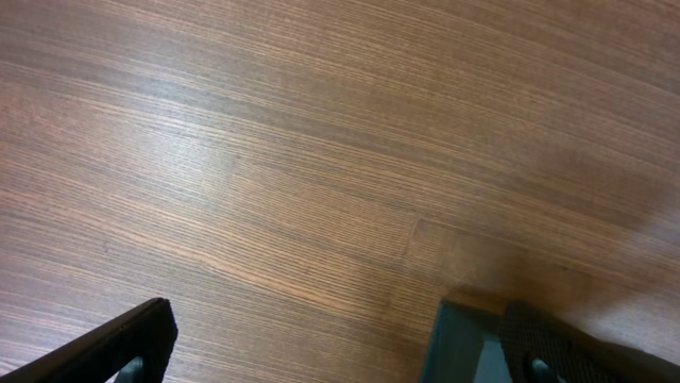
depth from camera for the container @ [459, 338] About 253 mm from the camera.
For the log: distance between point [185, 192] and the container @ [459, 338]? 248 mm or so.
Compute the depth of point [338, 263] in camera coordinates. Looks like 297 mm.
